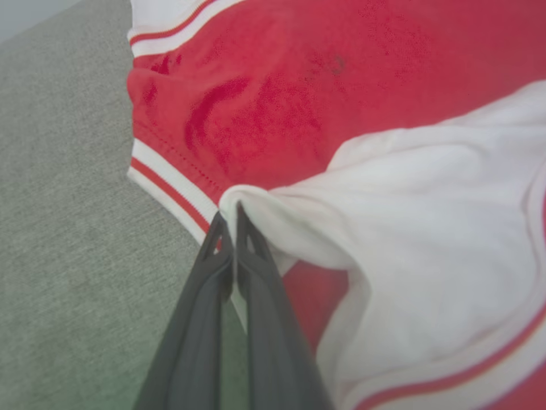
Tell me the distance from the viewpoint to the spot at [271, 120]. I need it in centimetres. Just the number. 12.3
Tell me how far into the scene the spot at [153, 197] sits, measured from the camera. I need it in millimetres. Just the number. 118
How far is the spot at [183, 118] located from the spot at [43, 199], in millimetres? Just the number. 79
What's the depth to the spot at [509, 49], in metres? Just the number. 0.134
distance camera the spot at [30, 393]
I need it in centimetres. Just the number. 9.3
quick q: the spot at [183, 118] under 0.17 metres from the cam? Yes
